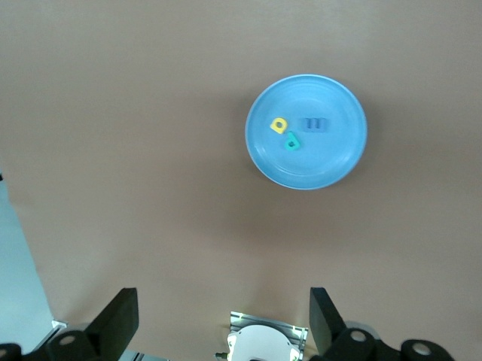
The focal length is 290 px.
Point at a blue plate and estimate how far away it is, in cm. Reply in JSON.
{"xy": [309, 154], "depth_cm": 51.5}
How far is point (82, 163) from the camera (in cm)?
63.3
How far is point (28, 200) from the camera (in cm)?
71.5
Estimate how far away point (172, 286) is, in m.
0.74
